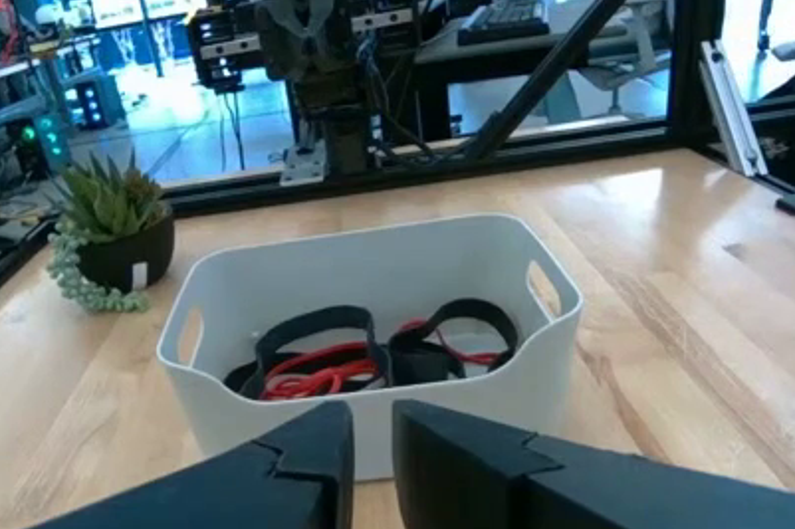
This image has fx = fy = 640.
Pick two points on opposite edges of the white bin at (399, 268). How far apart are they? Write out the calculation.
Real span ≈ 18.1 cm
Edge pixels: (171, 382), (575, 326)
Span in pixels = sqrt((575 - 171)^2 + (382 - 326)^2) = 408 px
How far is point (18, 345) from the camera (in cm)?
51.9
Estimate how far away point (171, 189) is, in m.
0.79
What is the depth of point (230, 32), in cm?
52.5
